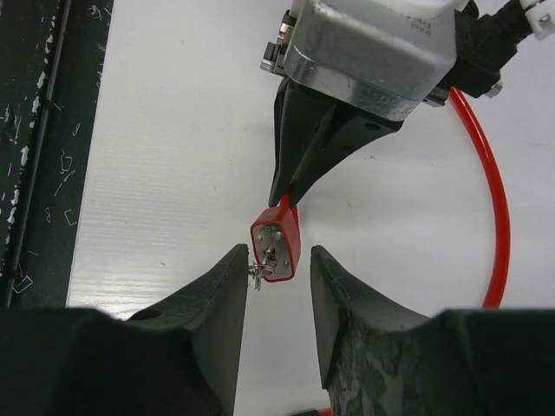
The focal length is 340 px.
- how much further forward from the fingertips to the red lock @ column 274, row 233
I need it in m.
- about 0.020 metres
